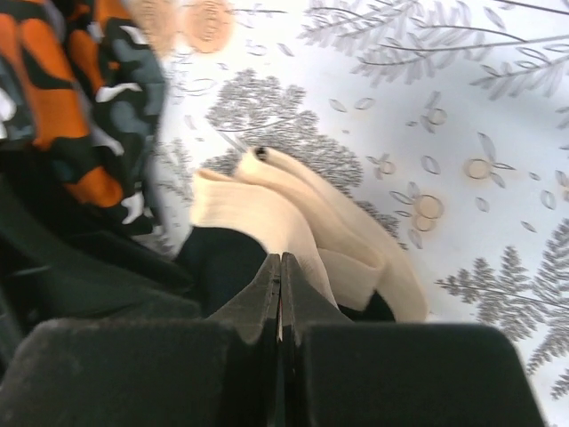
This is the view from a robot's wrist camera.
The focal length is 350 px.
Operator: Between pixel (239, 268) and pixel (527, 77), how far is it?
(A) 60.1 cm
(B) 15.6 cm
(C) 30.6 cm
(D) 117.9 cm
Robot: B
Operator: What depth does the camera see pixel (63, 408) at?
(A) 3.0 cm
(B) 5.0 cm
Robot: A
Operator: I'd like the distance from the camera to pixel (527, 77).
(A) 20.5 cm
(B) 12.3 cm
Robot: B
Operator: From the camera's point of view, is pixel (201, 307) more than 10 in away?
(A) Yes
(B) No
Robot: B
